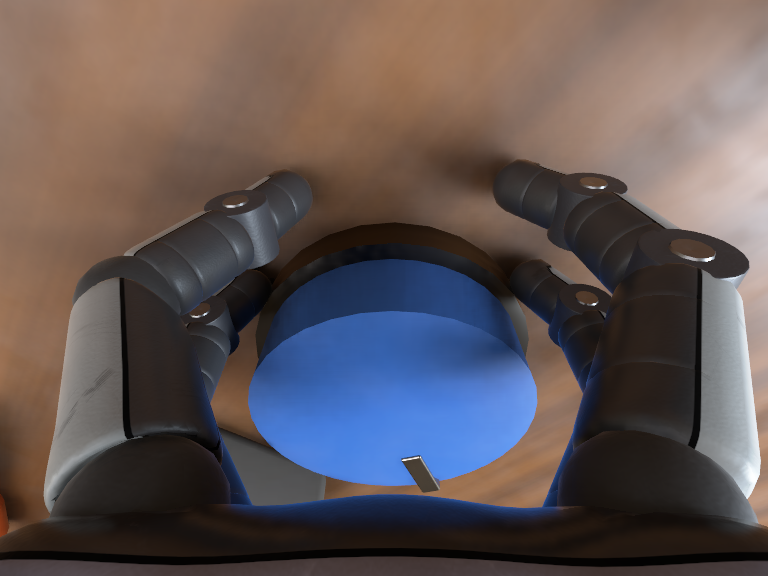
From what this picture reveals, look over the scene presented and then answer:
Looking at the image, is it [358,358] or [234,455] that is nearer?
[358,358]

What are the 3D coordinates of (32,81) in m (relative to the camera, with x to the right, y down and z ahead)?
(-0.100, -0.059, 0.111)

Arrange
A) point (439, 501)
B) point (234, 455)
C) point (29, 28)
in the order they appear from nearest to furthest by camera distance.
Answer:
1. point (439, 501)
2. point (29, 28)
3. point (234, 455)

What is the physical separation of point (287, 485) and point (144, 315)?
0.596ft

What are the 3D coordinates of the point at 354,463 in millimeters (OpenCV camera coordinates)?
(-11, 67, 149)

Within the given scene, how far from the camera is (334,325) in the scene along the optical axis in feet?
0.36

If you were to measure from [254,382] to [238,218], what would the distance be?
5.7cm

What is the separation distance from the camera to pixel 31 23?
10.2 centimetres

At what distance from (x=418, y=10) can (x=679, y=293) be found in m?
0.09

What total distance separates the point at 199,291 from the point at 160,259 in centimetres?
1.0

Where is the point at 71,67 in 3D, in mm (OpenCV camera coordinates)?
(-87, -62, 109)

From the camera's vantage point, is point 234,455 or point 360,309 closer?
point 360,309

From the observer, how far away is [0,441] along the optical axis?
0.23 metres

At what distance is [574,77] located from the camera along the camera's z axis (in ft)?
0.36

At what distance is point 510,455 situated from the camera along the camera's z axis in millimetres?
231

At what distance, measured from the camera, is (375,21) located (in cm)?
10.2

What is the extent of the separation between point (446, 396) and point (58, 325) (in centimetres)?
16.9

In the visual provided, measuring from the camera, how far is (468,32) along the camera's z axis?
0.338 ft

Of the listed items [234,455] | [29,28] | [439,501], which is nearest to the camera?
[439,501]

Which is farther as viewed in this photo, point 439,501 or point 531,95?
point 531,95

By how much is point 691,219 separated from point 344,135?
0.12 meters

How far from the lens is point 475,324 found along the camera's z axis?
111 millimetres

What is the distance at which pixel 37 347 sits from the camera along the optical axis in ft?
0.58
